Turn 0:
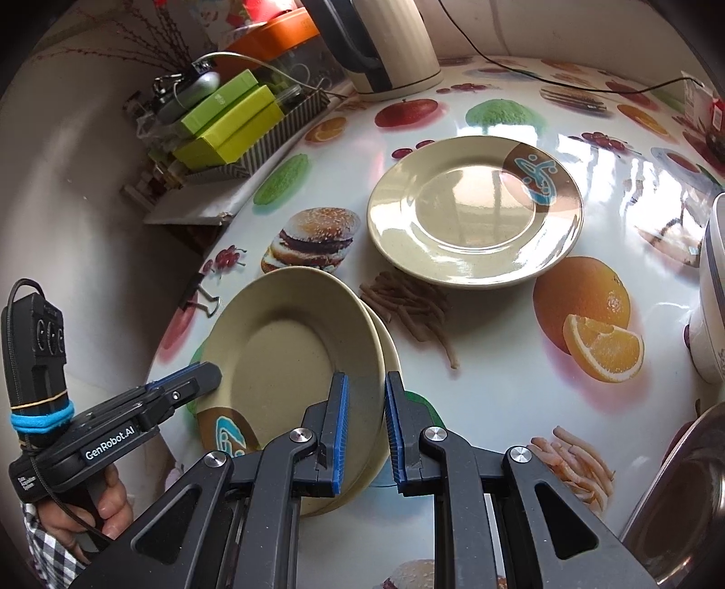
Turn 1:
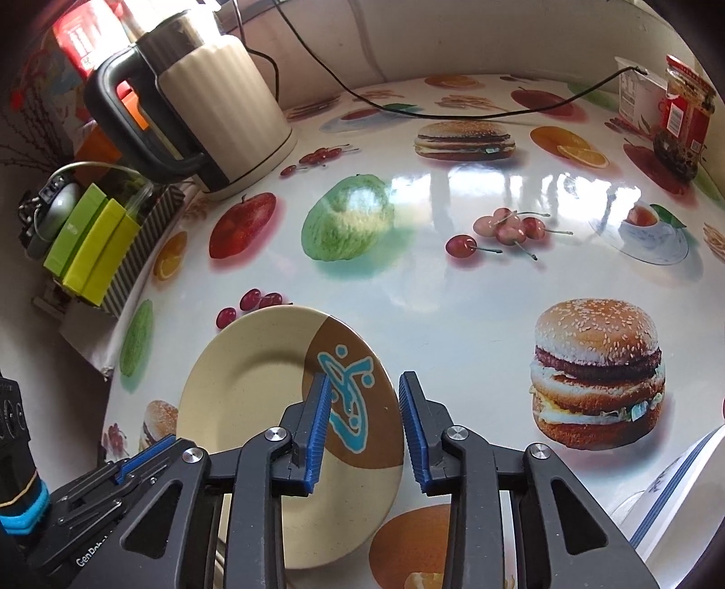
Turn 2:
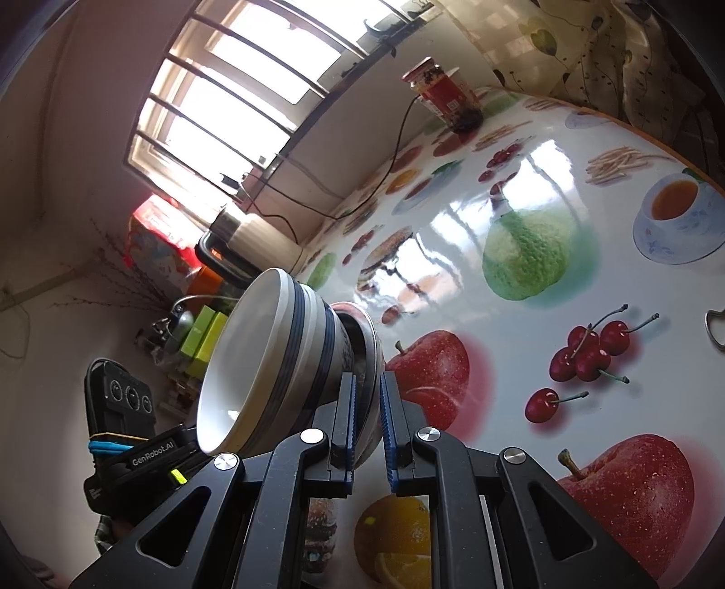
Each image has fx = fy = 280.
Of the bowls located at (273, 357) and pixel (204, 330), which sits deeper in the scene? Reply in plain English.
I'd go with pixel (204, 330).
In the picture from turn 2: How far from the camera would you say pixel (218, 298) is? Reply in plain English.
The depth is 75.2 centimetres.
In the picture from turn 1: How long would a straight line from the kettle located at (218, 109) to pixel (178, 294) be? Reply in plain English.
Close to 19.3 centimetres.
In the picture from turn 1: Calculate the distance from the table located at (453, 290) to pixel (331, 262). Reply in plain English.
8.4 centimetres or so.
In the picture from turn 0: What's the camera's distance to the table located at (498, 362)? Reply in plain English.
The camera is 12.9 centimetres from the table located at (498, 362).
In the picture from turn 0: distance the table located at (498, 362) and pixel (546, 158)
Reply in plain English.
Looks like 15.2 centimetres.
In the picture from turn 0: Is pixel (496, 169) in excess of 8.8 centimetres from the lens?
yes
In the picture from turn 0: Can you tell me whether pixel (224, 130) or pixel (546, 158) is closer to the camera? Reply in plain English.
pixel (546, 158)
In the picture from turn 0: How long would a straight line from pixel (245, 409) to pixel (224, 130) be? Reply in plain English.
Approximately 41.6 centimetres.
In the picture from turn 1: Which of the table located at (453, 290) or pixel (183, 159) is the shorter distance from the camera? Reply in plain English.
The closer one is the table located at (453, 290).
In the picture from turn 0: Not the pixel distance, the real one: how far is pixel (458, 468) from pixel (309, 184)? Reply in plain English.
~29.2 centimetres
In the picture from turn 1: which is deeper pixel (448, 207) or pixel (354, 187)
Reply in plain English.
The farther one is pixel (354, 187).
